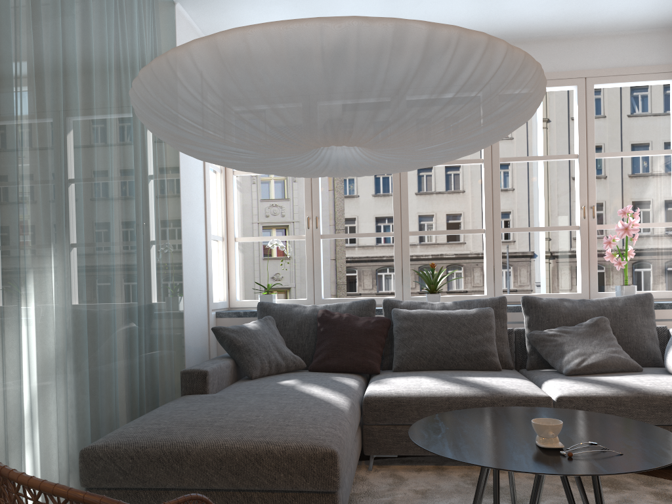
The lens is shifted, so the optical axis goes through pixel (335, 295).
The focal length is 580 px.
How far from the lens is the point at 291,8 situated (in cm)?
378

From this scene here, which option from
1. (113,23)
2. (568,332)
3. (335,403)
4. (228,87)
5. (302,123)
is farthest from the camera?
(568,332)

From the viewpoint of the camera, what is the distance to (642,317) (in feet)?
12.0

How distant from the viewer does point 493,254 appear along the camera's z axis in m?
4.40

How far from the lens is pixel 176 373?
354cm

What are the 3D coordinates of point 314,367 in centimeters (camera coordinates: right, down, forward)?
(-14, 45, 364)

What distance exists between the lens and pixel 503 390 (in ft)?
9.76

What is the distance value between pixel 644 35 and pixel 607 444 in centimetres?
371

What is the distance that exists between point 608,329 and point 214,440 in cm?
257

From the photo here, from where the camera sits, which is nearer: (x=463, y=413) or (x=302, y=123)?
(x=302, y=123)

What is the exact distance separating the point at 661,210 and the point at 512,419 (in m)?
52.6

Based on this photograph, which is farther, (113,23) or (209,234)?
(209,234)

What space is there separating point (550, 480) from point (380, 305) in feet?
6.60

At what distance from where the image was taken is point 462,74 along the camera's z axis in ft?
5.25

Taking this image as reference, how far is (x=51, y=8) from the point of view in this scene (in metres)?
2.35

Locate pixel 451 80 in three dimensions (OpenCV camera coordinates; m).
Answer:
(0.32, -0.59, 1.60)

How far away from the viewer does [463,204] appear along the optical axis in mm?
57287

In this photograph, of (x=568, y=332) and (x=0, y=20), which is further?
(x=568, y=332)

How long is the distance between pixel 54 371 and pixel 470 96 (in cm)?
186

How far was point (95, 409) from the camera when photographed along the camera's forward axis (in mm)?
2609

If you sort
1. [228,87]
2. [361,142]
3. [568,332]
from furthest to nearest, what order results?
[568,332], [361,142], [228,87]

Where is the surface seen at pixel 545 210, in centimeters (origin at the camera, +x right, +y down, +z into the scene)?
(1868, -757, 5188)

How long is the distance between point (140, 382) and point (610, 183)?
5315 cm
